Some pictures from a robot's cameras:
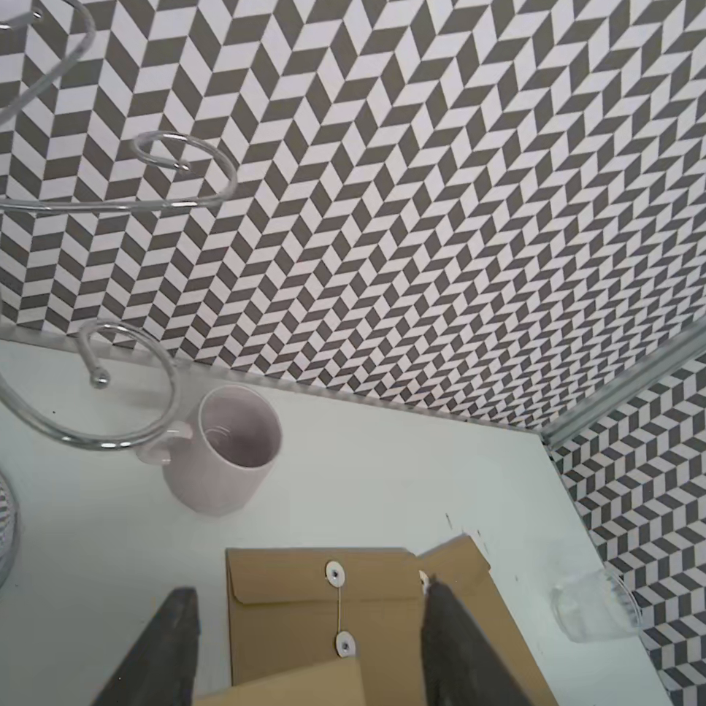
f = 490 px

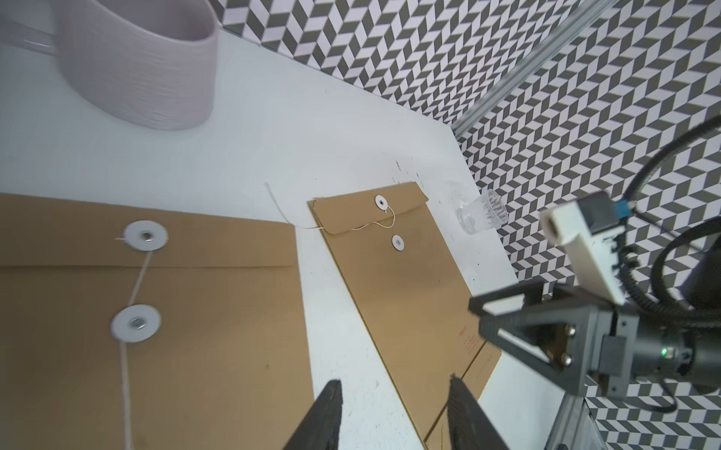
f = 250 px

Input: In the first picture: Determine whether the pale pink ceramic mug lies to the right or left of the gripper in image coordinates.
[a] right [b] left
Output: b
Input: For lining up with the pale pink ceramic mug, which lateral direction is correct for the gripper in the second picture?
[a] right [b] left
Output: b
